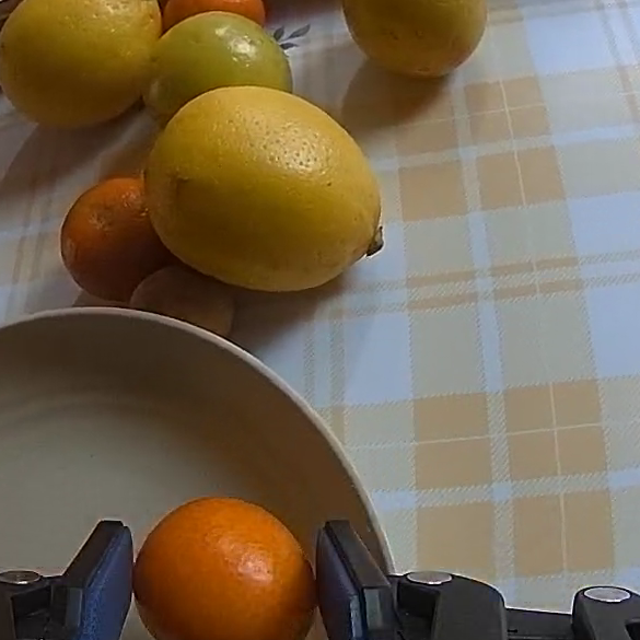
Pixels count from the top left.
> whats closer to the camera the large lemon at column 264, row 196 or the orange at column 221, row 577
The orange
> Would a 27 mm slot accommodate the large lemon at column 264, row 196 widthwise?
Nope
> What distance separates the white plate at column 57, row 423 from the orange at column 221, row 577?
119 mm
